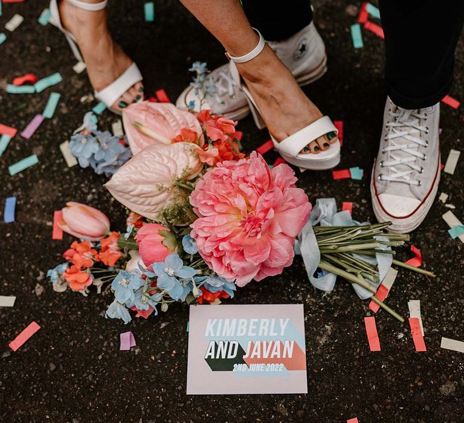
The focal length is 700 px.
| viewer distance to the wedding sign card | 105 centimetres. |
| the white platform sandal near <299, 135> max extent | 24 centimetres. |
| required jaw opening for the white converse sneaker near <288, 52> | 12 centimetres. |
| the wedding sign card breadth | 18 centimetres. |
| width of the white platform sandal near <299, 135> in scene | 9 centimetres. |
